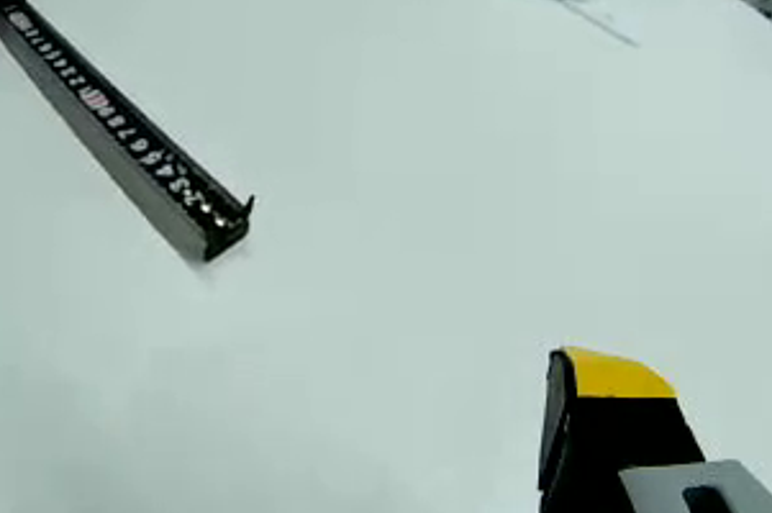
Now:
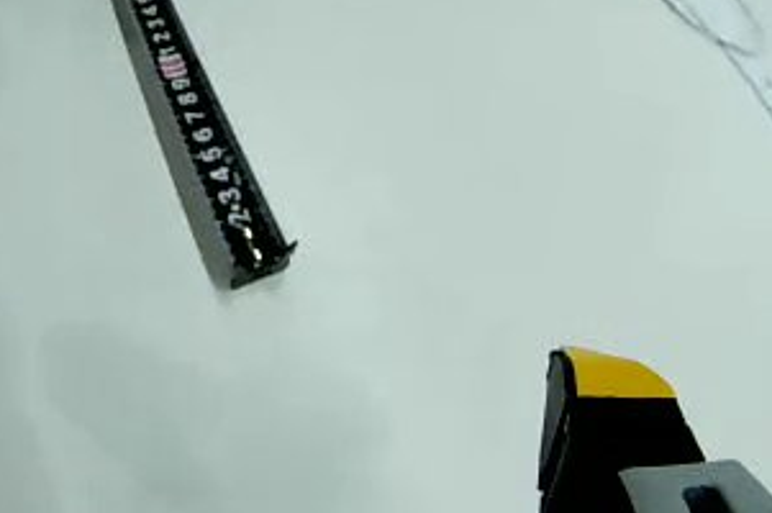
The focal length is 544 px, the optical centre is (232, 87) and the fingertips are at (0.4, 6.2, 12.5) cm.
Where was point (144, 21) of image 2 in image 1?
[58, 71]
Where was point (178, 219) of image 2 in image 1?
[136, 216]
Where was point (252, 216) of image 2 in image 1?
[204, 194]
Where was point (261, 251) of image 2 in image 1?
[222, 219]
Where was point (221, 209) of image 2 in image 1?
[176, 196]
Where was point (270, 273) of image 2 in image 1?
[238, 238]
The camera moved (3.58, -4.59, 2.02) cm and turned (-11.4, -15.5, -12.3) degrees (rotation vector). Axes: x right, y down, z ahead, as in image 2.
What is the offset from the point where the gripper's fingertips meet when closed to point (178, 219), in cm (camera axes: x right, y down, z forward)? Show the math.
In image 1: (136, 216)
Lens distortion: small
Corrected for the turn = (136, 216) rotated by (11.4, 15.5, 12.3) degrees = (271, 98)
Disparity in y = 98 - 219 = -121 px
Pixels from centre = 98 - 87 = 11 px
Depth = (focal length · move down - pixels from centre · move ahead) / disparity = (544 · (-4.59) - 11 · 2.02) / (-121) = (-2496.96 - 22.22) / (-121) = -2519.18 / (-121) = 20.8 cm
Right of the camera ≈ -2.1 cm
Down from the camera ≈ 5.2 cm
From the fingertips = (right, down, depth) - fingertips = (-2.1, 5.2, 20.8) - (0.4, 6.2, 12.5) = (-2.5, -1.0, 8.3) cm
Between the fingers? no
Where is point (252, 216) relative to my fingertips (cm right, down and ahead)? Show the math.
In image 1: (204, 194)
Lens distortion: small
Corrected for the turn = (204, 194) rotated by (11.4, 15.5, 12.3) degrees = (341, 93)
Disparity in y = 93 - 216 = -123 px
Pixels from centre = 93 - 87 = 6 px
Depth = (focal length · move down - pixels from centre · move ahead) / disparity = (544 · (-4.59) - 6 · 2.02) / (-123) = (-2496.96 - 12.12) / (-123) = -2509.08 / (-123) = 20.4 cm
Right of the camera ≈ 0.8 cm
Down from the camera ≈ 5.0 cm
From the fingertips = (right, down, depth) - fingertips = (0.8, 5.0, 20.4) - (0.4, 6.2, 12.5) = (0.4, -1.2, 7.9) cm
Between the fingers? no
